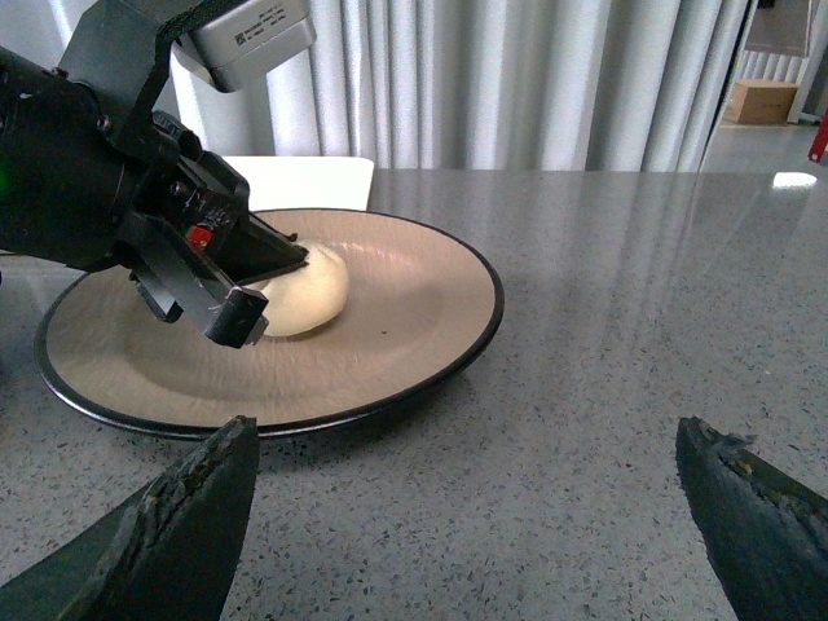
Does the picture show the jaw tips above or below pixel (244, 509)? Above
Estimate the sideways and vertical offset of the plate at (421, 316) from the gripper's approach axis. Left 5 millimetres / down 71 millimetres
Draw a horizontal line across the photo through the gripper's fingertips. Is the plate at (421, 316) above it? Yes
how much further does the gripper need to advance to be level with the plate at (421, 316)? Roughly 168 millimetres
